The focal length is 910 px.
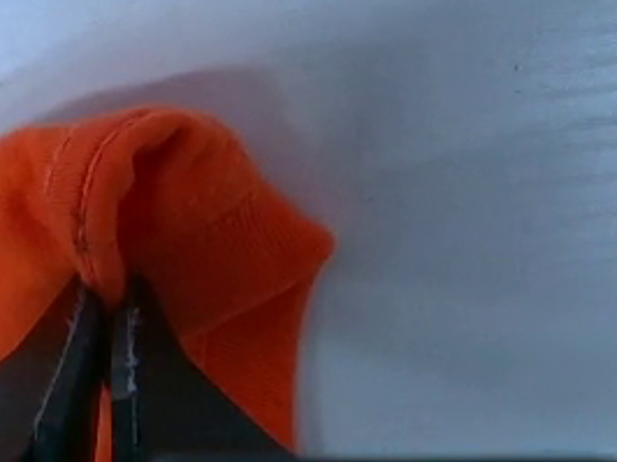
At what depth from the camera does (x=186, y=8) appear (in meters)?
0.141

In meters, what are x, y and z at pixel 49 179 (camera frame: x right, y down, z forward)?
(-0.040, -0.008, 0.138)

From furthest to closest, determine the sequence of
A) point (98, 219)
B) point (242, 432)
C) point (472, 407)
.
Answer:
point (472, 407)
point (98, 219)
point (242, 432)

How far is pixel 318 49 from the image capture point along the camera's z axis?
13.9cm

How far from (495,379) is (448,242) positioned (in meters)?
0.025

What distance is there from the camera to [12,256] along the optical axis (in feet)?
0.491

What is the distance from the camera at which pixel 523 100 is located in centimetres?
13.7

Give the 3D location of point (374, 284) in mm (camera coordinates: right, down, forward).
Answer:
(10, 9, 154)

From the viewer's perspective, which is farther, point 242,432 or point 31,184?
point 31,184

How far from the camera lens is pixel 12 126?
15.6 centimetres

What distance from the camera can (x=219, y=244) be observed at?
0.474ft

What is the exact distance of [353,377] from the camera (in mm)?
162

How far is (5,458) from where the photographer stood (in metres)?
0.076

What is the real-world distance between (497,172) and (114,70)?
62 millimetres

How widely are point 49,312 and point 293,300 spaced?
0.146 ft

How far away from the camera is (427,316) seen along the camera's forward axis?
0.506 feet

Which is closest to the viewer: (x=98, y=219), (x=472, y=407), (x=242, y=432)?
(x=242, y=432)

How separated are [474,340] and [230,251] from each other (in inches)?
1.66

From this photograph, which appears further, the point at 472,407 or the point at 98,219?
the point at 472,407

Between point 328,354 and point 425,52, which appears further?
point 328,354

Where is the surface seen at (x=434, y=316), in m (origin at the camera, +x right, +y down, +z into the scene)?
(0.020, 0.014, 0.154)

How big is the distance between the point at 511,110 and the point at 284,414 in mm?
66
